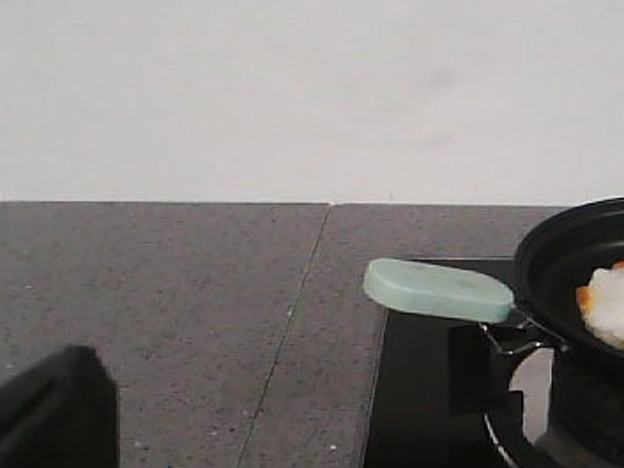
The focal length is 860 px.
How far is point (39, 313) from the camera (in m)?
0.551
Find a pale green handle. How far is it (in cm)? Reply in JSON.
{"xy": [402, 285], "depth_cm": 34.0}
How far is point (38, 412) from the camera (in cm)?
8.5
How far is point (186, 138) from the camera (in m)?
0.676
